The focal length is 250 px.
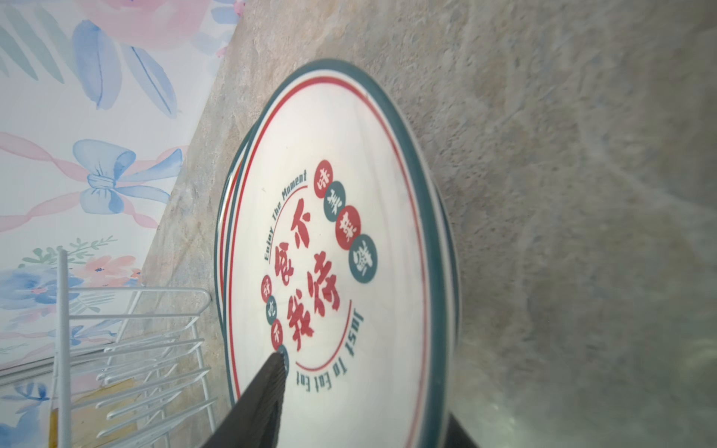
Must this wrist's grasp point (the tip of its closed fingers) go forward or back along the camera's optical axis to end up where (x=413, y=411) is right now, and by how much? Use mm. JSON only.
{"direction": "back", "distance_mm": 20}

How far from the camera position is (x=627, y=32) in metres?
0.078

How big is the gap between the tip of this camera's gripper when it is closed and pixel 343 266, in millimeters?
44

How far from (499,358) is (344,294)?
68mm

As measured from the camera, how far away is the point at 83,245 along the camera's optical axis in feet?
1.438

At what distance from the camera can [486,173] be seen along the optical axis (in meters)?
0.103

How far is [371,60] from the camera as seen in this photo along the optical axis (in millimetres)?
143

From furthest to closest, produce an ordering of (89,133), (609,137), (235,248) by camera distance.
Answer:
1. (89,133)
2. (235,248)
3. (609,137)

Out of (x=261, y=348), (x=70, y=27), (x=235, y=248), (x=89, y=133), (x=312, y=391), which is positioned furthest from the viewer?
(x=89, y=133)

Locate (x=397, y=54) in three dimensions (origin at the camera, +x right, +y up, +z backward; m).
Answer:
(0.031, 0.083, -0.131)

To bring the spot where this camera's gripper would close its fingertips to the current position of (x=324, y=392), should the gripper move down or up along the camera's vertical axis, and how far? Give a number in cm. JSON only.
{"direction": "down", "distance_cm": 3.0}

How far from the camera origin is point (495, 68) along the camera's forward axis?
0.102m

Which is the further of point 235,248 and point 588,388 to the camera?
point 235,248

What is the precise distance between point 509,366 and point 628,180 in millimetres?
71

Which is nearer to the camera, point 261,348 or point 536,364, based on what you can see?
point 536,364

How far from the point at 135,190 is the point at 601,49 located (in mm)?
515

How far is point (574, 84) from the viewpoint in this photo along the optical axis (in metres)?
0.086

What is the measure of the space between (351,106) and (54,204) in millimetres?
485

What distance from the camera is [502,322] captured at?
9.8cm

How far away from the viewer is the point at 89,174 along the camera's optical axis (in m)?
0.348

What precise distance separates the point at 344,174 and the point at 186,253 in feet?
0.979

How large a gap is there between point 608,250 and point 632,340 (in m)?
0.026

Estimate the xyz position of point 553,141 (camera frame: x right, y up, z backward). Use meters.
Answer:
(0.077, 0.028, -0.089)

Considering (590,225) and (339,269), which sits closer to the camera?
(590,225)

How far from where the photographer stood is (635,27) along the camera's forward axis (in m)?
0.077

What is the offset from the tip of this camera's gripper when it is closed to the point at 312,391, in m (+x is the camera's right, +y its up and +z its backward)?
(-0.013, -0.034, -0.041)

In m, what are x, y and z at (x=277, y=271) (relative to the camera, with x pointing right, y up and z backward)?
(-0.042, -0.031, -0.172)
